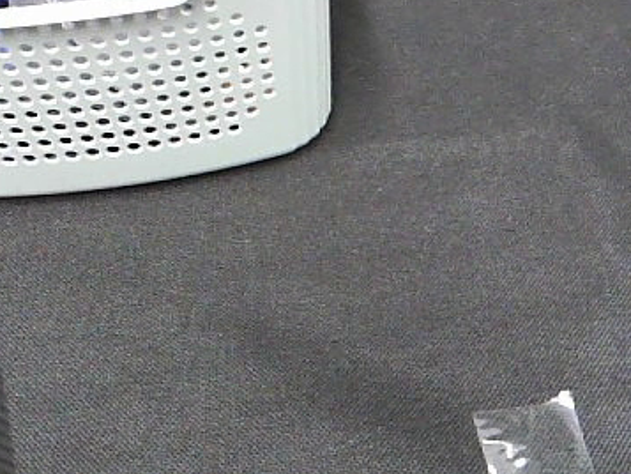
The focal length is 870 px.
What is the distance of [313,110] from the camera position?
18.30 inches

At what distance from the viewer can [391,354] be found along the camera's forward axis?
0.402 metres

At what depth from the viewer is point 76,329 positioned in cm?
42.2

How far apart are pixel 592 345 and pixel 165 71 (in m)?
0.234

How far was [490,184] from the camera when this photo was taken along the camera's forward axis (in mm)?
461

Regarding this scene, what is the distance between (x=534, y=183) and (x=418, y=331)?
0.367ft

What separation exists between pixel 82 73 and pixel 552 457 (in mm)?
265

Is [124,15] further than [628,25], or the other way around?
[628,25]

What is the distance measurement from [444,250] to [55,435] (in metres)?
0.199

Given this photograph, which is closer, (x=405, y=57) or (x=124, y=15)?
(x=124, y=15)

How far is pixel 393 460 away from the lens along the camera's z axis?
372 millimetres

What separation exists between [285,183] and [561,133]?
6.15 inches

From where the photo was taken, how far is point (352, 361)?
0.401 meters

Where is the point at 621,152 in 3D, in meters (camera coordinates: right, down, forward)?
(0.167, -0.046, 0.468)

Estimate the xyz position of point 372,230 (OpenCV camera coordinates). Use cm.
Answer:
(2.9, -0.3, 44.7)

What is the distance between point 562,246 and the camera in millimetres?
433

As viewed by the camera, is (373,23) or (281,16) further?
(373,23)

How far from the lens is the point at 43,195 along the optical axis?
1.551ft

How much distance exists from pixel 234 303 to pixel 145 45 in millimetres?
128

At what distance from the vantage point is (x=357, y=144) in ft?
1.585

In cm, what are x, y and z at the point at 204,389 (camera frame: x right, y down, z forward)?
(-5.0, 6.8, 39.8)
